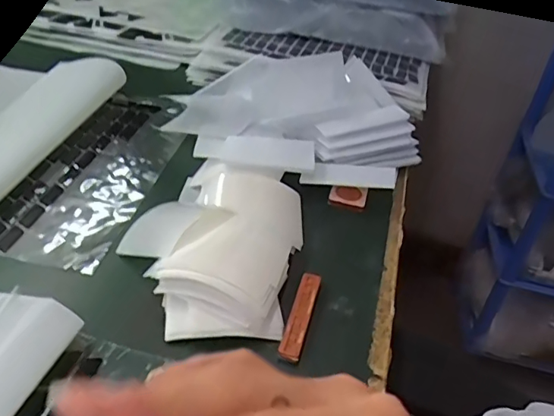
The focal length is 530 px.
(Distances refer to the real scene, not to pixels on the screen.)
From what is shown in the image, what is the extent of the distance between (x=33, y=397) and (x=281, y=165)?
24.8 centimetres

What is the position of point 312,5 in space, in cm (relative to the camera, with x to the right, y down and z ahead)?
(4.2, -24.2, 63.4)

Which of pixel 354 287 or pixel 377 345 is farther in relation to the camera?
pixel 354 287

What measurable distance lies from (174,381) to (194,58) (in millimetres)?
497

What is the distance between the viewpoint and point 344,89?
516 mm

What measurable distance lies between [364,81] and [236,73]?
0.134 metres

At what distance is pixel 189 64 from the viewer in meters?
0.593

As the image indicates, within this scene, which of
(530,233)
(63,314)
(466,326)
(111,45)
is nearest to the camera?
(63,314)

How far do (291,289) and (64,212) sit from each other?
179 mm

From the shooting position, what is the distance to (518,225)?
3.906ft

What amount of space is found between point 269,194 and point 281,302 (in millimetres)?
99

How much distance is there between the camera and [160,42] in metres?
0.614

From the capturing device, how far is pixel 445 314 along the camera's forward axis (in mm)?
1476

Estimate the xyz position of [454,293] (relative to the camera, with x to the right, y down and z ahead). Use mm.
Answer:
(479, 230, 1426)

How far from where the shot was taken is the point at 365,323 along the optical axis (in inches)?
13.14

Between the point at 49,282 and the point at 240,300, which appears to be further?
the point at 49,282

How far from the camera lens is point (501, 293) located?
1078 millimetres

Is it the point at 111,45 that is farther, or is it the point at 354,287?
the point at 111,45

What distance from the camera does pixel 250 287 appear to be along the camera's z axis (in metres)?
0.315

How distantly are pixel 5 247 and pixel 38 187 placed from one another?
0.067 m

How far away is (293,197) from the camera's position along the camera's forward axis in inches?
16.40

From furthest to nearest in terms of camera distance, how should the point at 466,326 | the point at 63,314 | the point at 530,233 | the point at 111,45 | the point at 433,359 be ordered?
the point at 466,326, the point at 530,233, the point at 111,45, the point at 433,359, the point at 63,314

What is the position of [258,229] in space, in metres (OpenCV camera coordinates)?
(-0.013, 0.015, 0.373)
